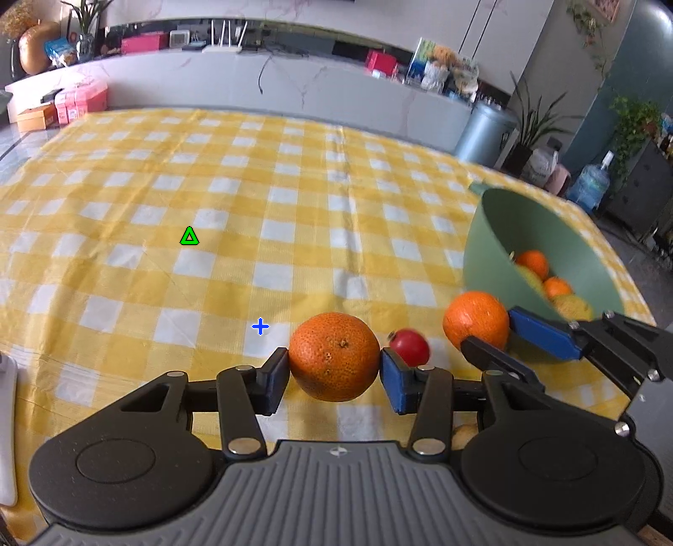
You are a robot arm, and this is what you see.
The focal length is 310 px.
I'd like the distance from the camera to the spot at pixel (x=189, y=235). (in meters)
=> 0.25
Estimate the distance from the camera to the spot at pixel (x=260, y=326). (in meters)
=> 0.21
